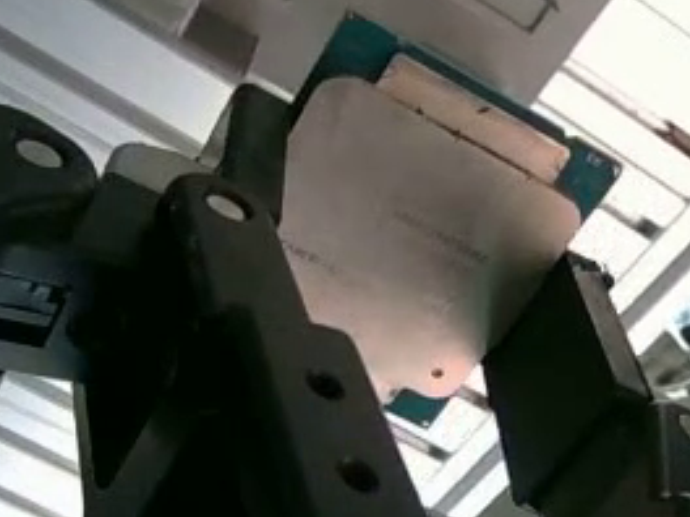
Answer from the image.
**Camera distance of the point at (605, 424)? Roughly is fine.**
0.13 meters

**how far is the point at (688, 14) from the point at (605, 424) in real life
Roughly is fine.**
0.32 meters

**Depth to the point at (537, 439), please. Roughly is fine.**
0.14 meters

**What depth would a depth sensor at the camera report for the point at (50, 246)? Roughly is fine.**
0.10 meters

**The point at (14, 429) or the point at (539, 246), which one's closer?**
the point at (539, 246)

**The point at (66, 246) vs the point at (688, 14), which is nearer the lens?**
the point at (66, 246)

